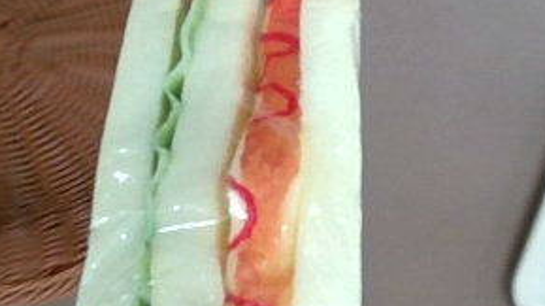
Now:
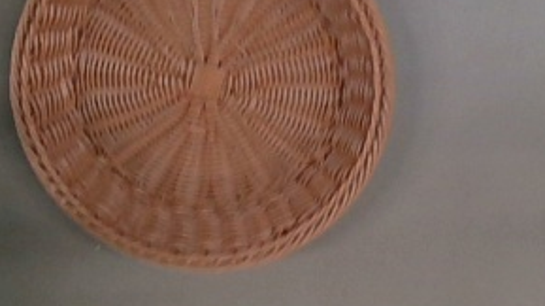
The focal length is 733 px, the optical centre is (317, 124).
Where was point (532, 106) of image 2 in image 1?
[429, 161]
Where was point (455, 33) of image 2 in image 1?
hidden
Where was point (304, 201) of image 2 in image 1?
hidden
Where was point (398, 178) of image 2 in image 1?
hidden
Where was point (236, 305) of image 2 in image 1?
out of view
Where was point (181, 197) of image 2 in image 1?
out of view
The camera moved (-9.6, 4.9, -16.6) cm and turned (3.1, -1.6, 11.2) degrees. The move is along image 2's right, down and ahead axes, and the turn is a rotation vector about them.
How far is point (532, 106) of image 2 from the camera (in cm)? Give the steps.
In image 1: (429, 161)
Lens distortion: small
With the camera's turn undone = (429, 161) rotated by (-3.1, 1.6, -11.2) degrees = (459, 176)
Disparity in x = 459 - 532 = -73 px
Pixels from centre = 459 - 317 = 142 px
Depth = (focal length * move right - pixels from centre * move ahead) / disparity = (733 * (-9.6) - 142 * (-16.6)) / (-73) = (-7036.8 - (-2357.2)) / (-73) = -4679.6 / (-73) = 64.1 cm
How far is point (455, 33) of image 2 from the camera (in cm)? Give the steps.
In image 1: hidden, so can't triangulate
Depth ≈ 62.1 cm
